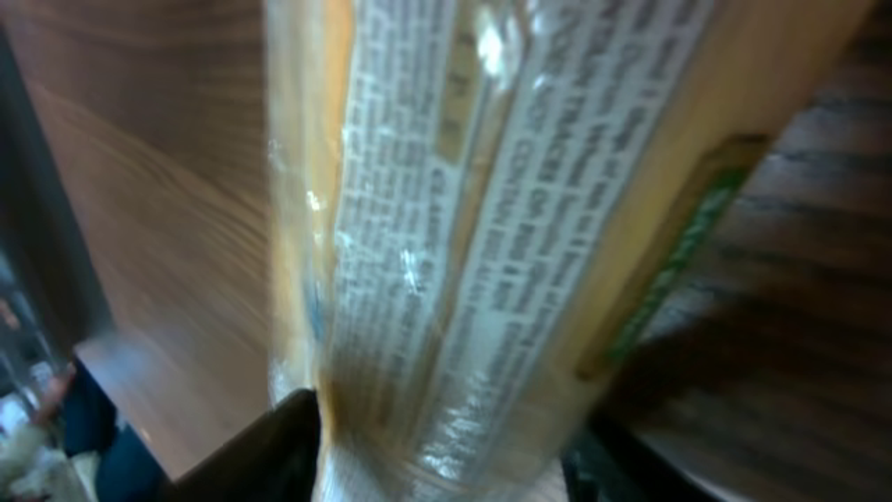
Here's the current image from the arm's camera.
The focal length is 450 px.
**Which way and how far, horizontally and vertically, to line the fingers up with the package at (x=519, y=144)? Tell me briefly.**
I'd say 0.011 metres to the right and 0.059 metres up.

